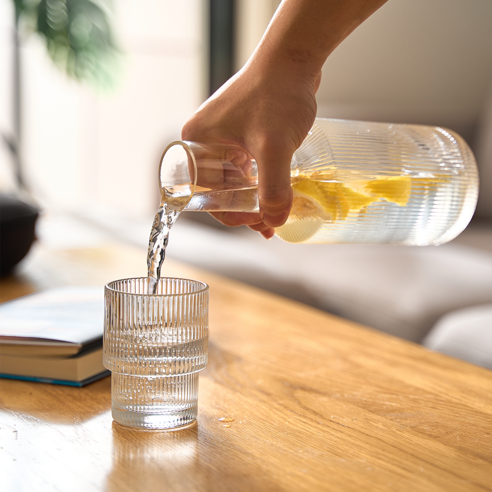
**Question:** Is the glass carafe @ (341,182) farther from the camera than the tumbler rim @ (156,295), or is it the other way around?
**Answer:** The more distant is the glass carafe.

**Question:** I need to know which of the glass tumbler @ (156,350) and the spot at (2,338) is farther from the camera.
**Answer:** Looks like the spot at (2,338).

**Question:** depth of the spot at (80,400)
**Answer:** It's about 74.8 centimeters away.

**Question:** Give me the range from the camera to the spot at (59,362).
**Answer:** 78.0 centimeters, roughly.

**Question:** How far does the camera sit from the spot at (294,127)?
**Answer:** 73.6 centimeters from the camera.

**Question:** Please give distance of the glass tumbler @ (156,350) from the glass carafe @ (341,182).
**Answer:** It comes to 22.4 centimeters.

